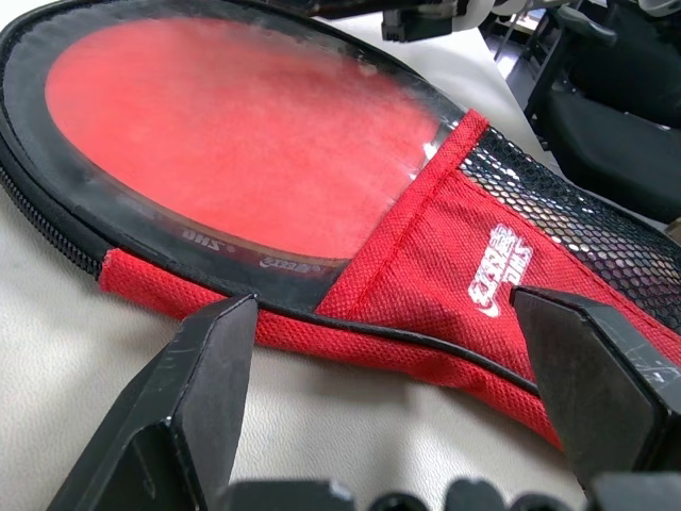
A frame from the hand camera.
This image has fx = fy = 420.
How far apart are the table tennis paddle at pixel 223,138 and the spot at 354,137 in real space, point to point? (Unit: millimetres) -> It's about 59 millimetres.
How far apart are the spot at 227,355 and the spot at 298,52 in real space, point to point? (Unit: millimetres) -> It's about 195 millimetres.
How far apart are the spot at 153,53 and the spot at 112,232 in real space, point to point? (Unit: millimetres) -> It's about 105 millimetres.
How far apart are the spot at 44,236 and the spot at 620,385 in real space, point to point? (Unit: millimetres) -> It's about 136 millimetres.
Which one is more in the foreground, the spot at 112,232 or the table tennis paddle at pixel 223,138? -> The spot at 112,232 is the nearer one.
